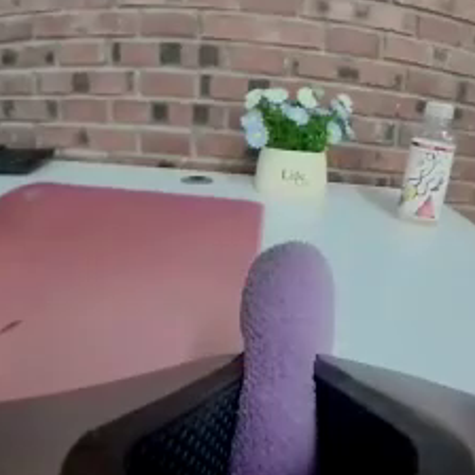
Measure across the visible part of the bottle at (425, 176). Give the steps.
Actual size ~ 17.7 cm
Endpoints: (417, 221), (441, 102)
Apparent size = sqrt((441 - 417)**2 + (221 - 102)**2) = 121 px
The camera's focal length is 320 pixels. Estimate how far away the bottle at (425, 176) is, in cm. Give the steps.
Distance = focal length * actual size / apparent size = 320 * 17.7 / 121 = 46.8 cm
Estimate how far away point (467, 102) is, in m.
0.648
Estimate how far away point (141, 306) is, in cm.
23.5
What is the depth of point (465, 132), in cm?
67.0
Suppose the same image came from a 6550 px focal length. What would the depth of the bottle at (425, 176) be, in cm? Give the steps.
Distance = focal length * actual size / apparent size = 6550 * 17.7 / 121 = 958.1 cm
